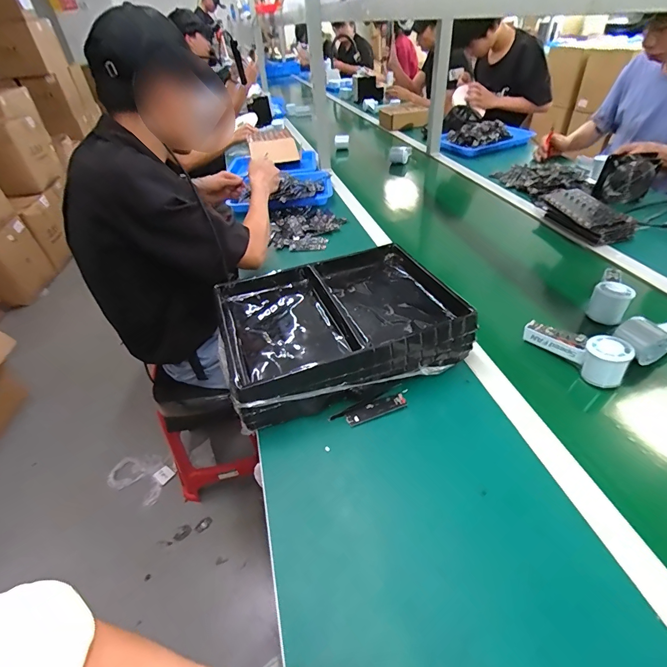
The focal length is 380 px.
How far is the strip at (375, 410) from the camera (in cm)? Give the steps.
Endpoints: (346, 421), (405, 397)
True size ≈ 9.3 cm
Size in pixels = √((405 - 346)² + (421 - 397)²) = 64 px
Distance from the camera = focal length × true size / size in pixels = 380 × 9.3 / 64 = 55.2 cm
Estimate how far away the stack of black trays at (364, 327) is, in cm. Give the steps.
Endpoints: (226, 378), (473, 307)
True size ≈ 44.5 cm
Size in pixels = √((473 - 226)² + (378 - 307)²) = 257 px
Distance from the camera = focal length × true size / size in pixels = 380 × 44.5 / 257 = 65.8 cm
